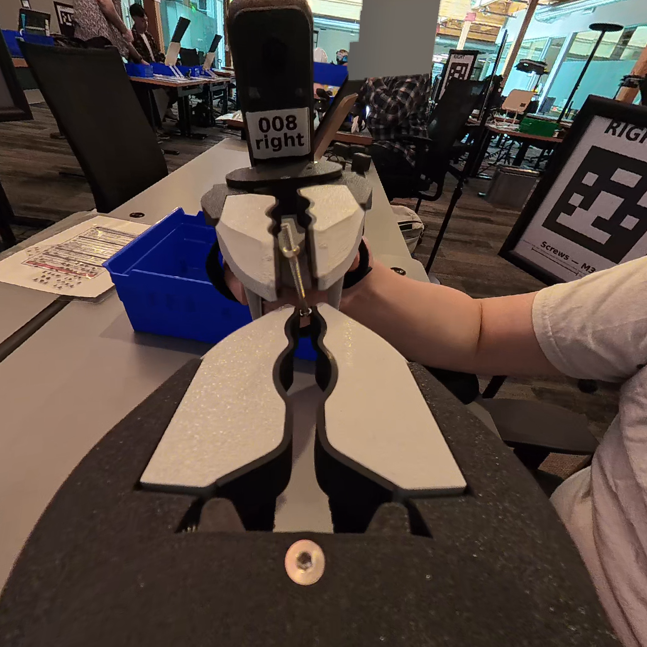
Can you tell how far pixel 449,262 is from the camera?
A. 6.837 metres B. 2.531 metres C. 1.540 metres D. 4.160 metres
B
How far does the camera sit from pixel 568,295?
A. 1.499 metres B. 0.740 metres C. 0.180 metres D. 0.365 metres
D
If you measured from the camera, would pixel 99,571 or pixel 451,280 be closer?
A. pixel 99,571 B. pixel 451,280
A
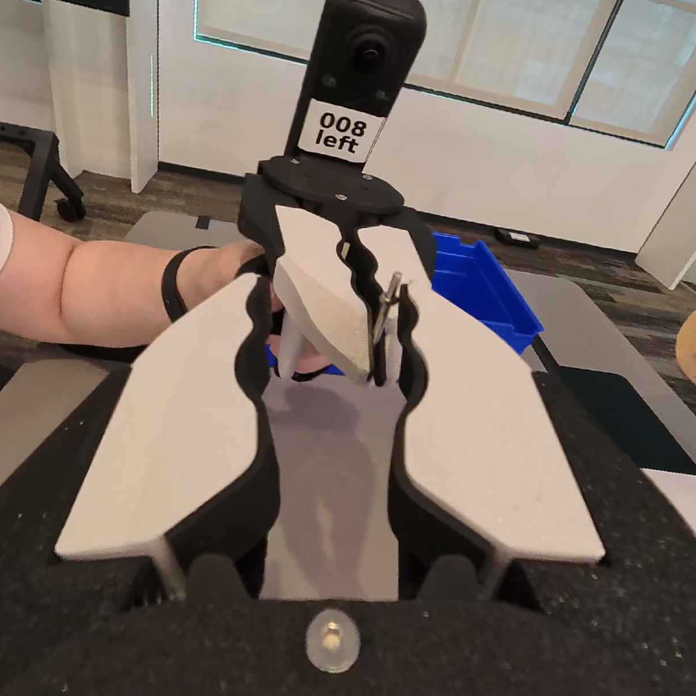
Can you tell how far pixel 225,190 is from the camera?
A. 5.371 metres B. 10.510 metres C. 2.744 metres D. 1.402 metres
C
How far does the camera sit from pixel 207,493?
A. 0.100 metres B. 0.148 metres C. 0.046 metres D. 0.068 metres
D
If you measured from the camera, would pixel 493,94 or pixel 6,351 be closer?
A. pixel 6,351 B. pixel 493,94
A
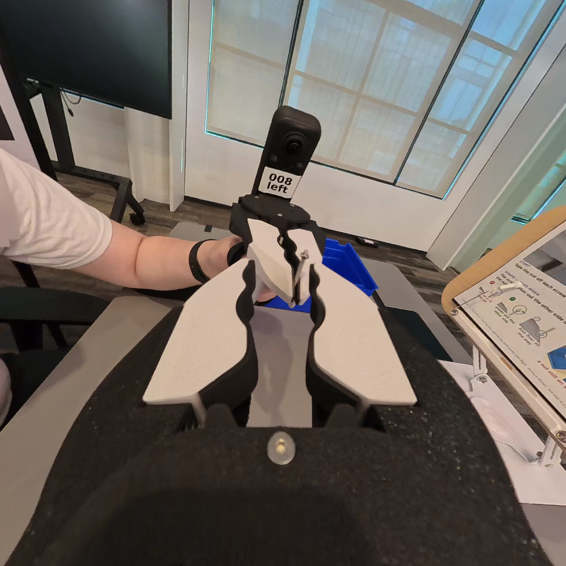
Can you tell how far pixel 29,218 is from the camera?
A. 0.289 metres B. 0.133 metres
A
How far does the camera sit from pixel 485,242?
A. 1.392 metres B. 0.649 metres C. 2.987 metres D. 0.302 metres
C
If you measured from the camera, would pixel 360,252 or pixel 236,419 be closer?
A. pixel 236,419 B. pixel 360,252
A
